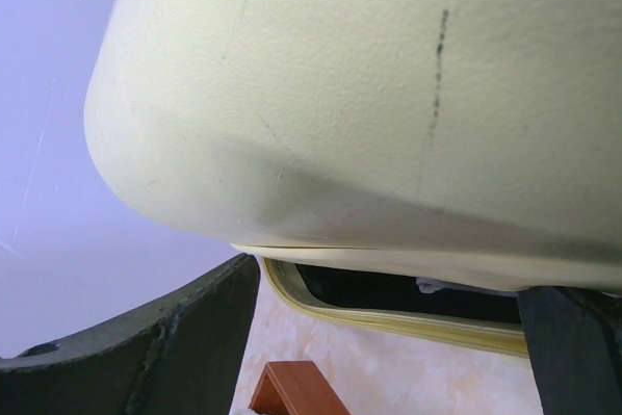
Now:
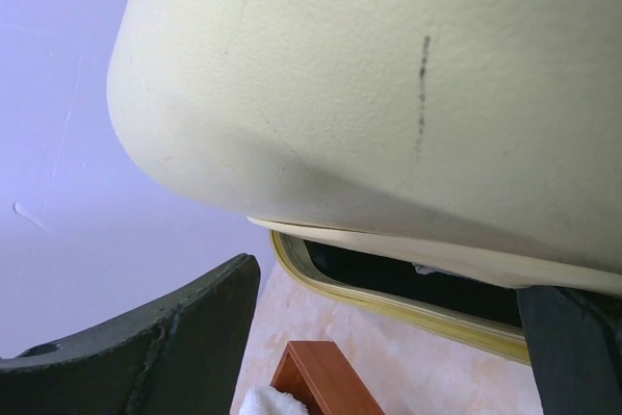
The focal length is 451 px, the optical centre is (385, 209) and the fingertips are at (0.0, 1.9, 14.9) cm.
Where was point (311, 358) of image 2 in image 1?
[289, 378]
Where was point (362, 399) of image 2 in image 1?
out of view
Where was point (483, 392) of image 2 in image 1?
[459, 408]
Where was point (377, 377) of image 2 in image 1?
[355, 396]
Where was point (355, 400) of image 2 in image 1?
out of view
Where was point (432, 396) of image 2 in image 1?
[409, 414]
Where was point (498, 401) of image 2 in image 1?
out of view
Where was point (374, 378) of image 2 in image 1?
[353, 397]
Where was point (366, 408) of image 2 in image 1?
out of view
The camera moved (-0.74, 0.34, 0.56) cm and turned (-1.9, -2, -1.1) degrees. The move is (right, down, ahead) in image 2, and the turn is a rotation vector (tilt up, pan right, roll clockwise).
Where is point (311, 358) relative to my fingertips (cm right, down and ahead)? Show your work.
Match in image 1: (289, 378)
Lens distortion: small
Without the rotation = (289, 378) rotated by (1.9, 2, 1.1) degrees = (303, 358)
Shift in x = 303 - 311 = -8 px, too small to triangulate
Estimated depth ~ 38.5 cm
Right of the camera = (x - centre x) * depth / focal length = (311 - 385) * 38.5 / 451 = -6.3 cm
Down from the camera = (y - centre y) * depth / focal length = (358 - 209) * 38.5 / 451 = 12.7 cm
From the fingertips = (right, down, depth) - fingertips = (-6.3, 12.7, 38.5) - (0.0, 1.9, 14.9) = (-6.3, 10.8, 23.6) cm
Between the fingers? no
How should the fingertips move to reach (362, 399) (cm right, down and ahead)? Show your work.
Match in image 1: out of view, so can't triangulate
Estimated depth ~ 36.2 cm
Right of the camera ~ -1.8 cm
Down from the camera ~ 15.4 cm
From the fingertips = (right, down, depth) - fingertips = (-1.8, 15.4, 36.2) - (0.0, 1.9, 14.9) = (-1.8, 13.5, 21.3) cm
Between the fingers? no
